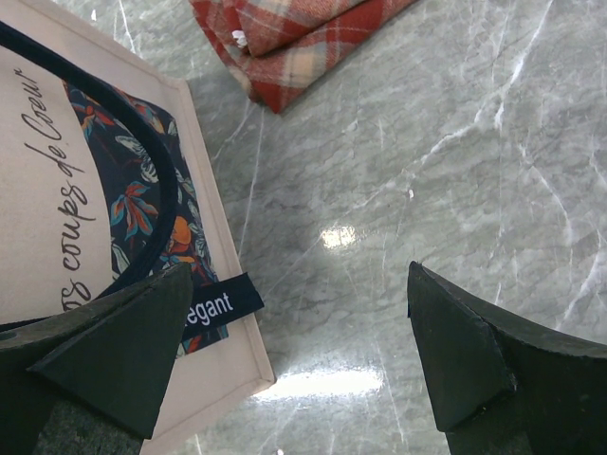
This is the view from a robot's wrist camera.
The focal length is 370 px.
distance camera the worktop at x=446, y=161
Maybe 31.1 cm.
Distance between the worktop at x=446, y=161 and the surface at x=579, y=359 please
About 27.8 cm apart.
Where along the depth axis is the surface at x=397, y=297, counting from the camera?
Estimated at 31.6 cm.
I'm checking: the surface at x=579, y=359 further than 3 cm from the camera? Write 1 for yes and 0 for no.
1
